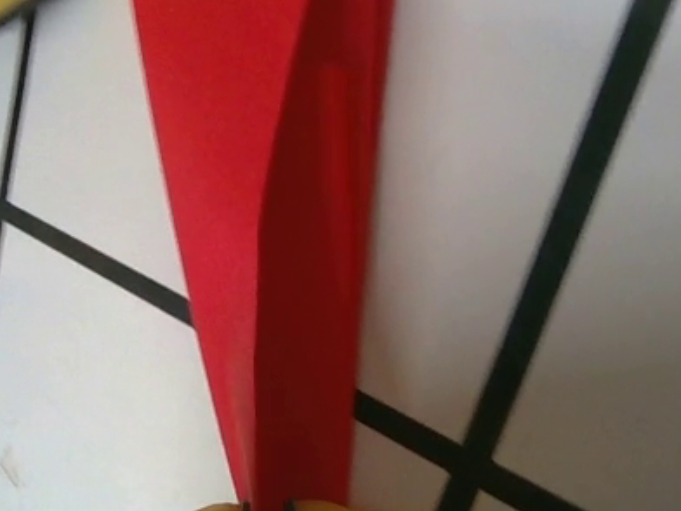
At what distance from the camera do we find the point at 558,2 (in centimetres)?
7.7

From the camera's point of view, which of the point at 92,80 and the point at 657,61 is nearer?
the point at 657,61

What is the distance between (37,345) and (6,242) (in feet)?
0.071

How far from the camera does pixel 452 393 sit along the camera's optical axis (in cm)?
8.4

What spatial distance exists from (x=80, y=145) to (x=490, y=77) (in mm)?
71

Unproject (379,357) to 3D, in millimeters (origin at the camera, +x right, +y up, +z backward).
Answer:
(5, -13, -89)

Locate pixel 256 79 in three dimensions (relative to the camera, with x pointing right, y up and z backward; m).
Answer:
(-0.011, 0.024, -0.092)

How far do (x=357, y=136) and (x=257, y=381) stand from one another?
0.113 feet

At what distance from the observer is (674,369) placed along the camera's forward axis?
7.3 centimetres

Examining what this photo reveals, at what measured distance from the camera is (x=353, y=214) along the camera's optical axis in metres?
0.088

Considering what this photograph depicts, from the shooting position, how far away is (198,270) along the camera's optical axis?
98mm

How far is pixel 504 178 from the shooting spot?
0.080 meters

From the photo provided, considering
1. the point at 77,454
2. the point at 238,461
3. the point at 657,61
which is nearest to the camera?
the point at 657,61

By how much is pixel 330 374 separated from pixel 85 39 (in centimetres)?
7.2

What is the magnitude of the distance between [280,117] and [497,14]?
0.029 metres

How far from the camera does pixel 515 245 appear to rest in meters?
0.080

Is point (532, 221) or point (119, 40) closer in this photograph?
point (532, 221)

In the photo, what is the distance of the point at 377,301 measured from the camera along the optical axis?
0.089 meters

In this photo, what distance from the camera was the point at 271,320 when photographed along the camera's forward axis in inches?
3.56

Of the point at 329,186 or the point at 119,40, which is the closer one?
the point at 329,186

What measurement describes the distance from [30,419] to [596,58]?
0.115 m

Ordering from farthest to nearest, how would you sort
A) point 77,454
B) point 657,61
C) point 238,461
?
point 77,454 → point 238,461 → point 657,61

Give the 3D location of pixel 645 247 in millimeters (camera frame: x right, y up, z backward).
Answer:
(31, 1, -73)
